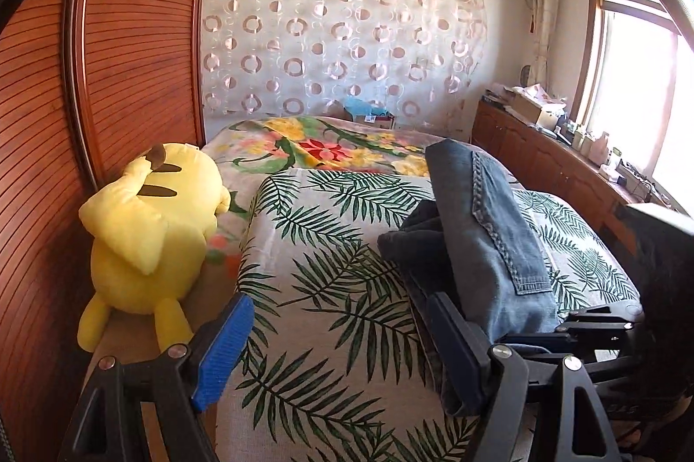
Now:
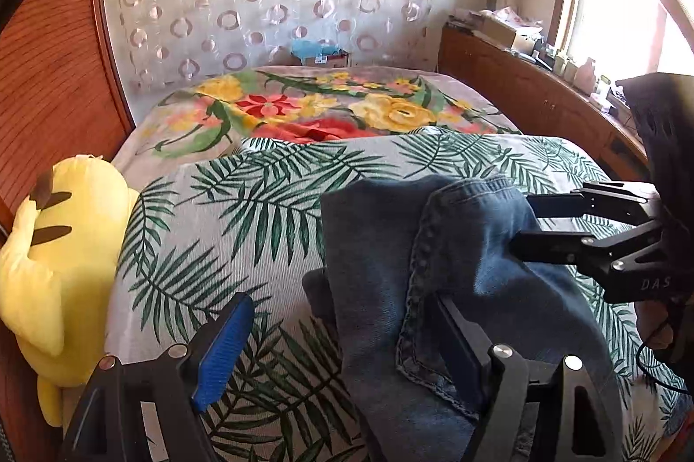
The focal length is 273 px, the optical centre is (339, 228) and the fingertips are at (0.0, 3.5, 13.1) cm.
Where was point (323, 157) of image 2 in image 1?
[387, 182]
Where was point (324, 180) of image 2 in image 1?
[388, 193]
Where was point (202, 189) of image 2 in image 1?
[315, 183]
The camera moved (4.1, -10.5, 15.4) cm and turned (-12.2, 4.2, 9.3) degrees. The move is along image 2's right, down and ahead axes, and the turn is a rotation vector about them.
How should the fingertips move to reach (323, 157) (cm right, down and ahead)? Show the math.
Match in image 1: (387, 182)
Lens distortion: small
Corrected for the turn = (387, 182) rotated by (12.2, -4.2, -9.3) degrees = (356, 114)
Shift in y = 114 - 157 = -43 px
Pixels from centre = 114 - 228 = -114 px
Depth = (focal length · move down - pixels from centre · move ahead) / shift = (273 · (-10.5) - (-114) · 15.4) / (-43) = (-2866.5 - (-1755.6)) / (-43) = -1110.9 / (-43) = 25.8 cm
Right of the camera = (x - centre x) · depth / focal length = (323 - 339) · 25.8 / 273 = -1.5 cm
Down from the camera = (y - centre y) · depth / focal length = (157 - 228) · 25.8 / 273 = -6.7 cm
From the fingertips = (right, down, depth) - fingertips = (-1.5, -6.7, 25.8) - (0.0, 3.5, 13.1) = (-1.5, -10.2, 12.7) cm
Would the fingertips close on that exact spot? no
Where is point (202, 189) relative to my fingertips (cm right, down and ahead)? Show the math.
Match in image 1: (315, 183)
Lens distortion: too large to triangulate
Estimated depth ≈ 21.8 cm
Right of the camera ≈ -12.1 cm
Down from the camera ≈ -3.4 cm
From the fingertips = (right, down, depth) - fingertips = (-12.1, -3.4, 21.8) - (0.0, 3.5, 13.1) = (-12.1, -6.9, 8.7) cm
Would the fingertips close on that exact spot? no
